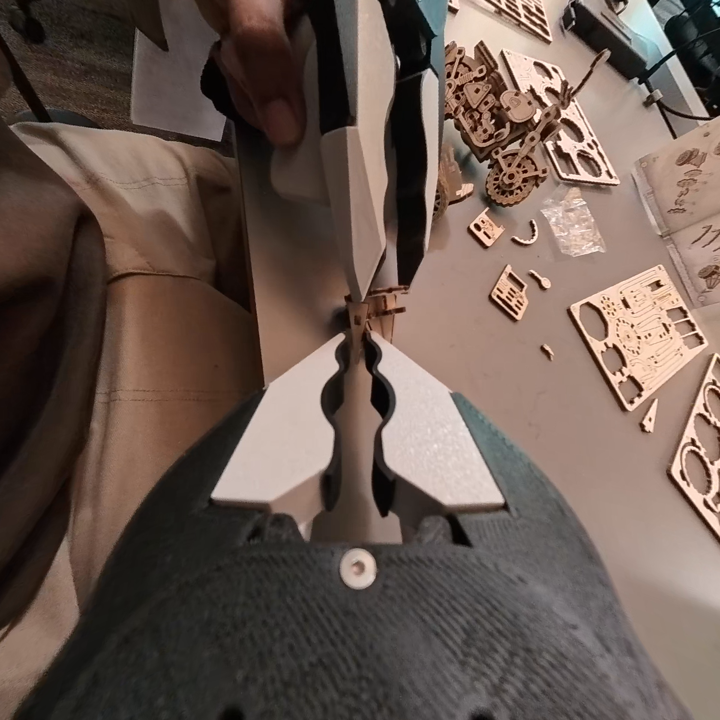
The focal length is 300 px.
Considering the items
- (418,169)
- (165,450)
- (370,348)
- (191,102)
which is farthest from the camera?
(191,102)

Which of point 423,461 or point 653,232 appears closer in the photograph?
point 423,461

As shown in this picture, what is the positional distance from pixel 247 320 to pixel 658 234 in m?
0.436

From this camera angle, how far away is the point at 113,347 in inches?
7.24

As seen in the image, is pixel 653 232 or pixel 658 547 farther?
pixel 653 232

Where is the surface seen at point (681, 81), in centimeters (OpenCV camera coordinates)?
(53.8, -46.7, 50.6)

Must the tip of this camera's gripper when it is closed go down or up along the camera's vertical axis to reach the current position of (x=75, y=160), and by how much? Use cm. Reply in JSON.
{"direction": "up", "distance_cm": 13.2}

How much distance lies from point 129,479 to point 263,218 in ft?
0.556

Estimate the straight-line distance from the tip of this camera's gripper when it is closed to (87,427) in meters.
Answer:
0.155

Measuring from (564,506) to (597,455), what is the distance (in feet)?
0.625

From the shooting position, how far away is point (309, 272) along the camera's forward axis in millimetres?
170

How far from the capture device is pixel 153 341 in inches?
7.69

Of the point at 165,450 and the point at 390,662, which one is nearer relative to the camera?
the point at 390,662

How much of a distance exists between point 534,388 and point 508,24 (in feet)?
1.386

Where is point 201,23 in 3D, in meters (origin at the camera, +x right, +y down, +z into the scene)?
(-0.339, -0.720, 0.647)

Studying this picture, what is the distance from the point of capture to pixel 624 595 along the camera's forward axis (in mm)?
183

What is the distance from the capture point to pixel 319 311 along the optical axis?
0.166 meters

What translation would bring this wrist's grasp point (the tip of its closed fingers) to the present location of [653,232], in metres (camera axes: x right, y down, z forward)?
(0.315, -0.122, 0.172)

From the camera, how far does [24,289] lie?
0.409 feet

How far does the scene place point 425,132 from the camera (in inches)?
5.57

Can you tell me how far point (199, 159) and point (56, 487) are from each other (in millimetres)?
277

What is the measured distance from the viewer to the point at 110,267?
0.190m

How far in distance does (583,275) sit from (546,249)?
0.042 m

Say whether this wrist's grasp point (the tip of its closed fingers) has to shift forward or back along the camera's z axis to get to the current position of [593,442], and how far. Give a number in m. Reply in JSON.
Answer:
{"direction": "forward", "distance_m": 0.057}

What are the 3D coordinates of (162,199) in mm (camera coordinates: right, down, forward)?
(-157, -127, 240)

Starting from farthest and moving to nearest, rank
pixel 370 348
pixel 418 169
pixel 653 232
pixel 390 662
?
pixel 653 232 > pixel 418 169 > pixel 370 348 > pixel 390 662

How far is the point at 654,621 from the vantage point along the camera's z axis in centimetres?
18.5
